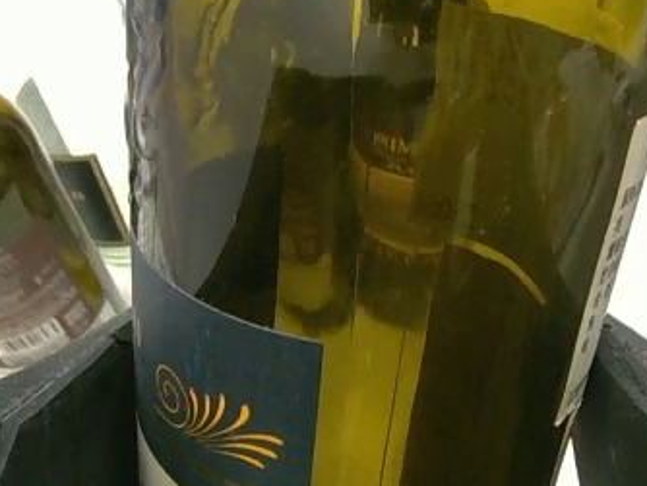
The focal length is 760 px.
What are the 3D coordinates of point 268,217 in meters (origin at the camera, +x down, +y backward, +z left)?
(-0.003, -0.088, 0.006)

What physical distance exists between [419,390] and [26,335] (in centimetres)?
29.0

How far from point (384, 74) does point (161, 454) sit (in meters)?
0.063

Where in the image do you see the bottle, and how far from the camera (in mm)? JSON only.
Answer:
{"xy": [396, 146], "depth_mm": 82}

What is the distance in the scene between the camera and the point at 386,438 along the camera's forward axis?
0.096 meters

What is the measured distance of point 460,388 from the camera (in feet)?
0.308

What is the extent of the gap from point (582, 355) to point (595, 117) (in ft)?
0.116

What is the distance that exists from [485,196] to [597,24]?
0.023 meters

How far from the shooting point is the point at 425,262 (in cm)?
8.7

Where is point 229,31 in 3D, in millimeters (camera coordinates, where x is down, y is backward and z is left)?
(-23, -84, 10)

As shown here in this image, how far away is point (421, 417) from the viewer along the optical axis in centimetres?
9.5

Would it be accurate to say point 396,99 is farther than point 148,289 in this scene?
No

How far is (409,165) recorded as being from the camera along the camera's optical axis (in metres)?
0.083

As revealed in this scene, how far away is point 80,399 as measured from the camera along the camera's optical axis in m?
0.116

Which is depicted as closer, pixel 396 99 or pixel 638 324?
pixel 396 99

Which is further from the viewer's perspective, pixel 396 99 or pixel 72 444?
pixel 72 444

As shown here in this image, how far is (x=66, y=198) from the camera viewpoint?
34.0 centimetres

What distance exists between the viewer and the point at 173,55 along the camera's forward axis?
9.0 cm
